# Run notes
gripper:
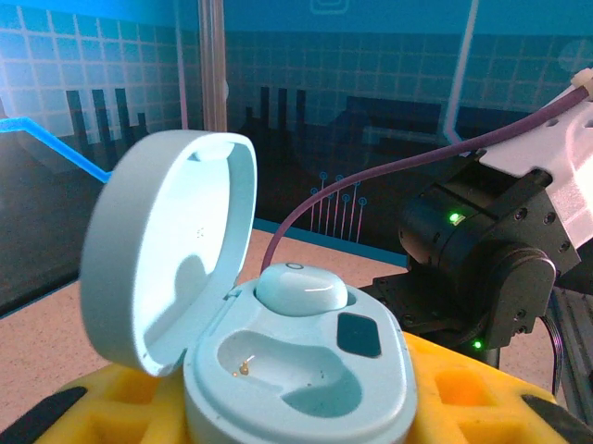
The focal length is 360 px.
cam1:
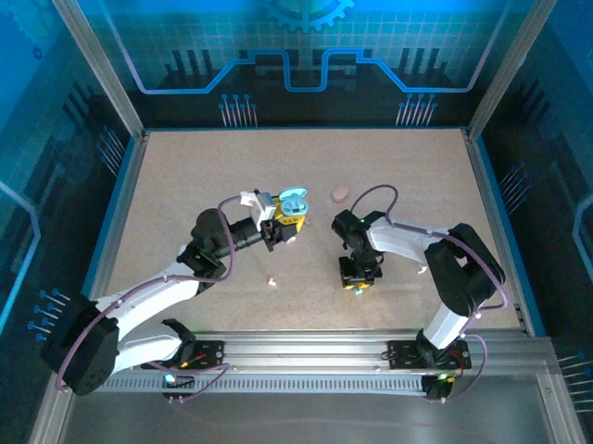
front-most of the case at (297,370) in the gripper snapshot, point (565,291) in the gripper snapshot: the case at (297,370) in the gripper snapshot
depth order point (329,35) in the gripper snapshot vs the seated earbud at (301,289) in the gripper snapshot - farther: point (329,35) in the gripper snapshot
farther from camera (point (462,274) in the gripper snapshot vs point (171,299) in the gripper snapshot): point (462,274) in the gripper snapshot
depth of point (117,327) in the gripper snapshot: 4.7 cm
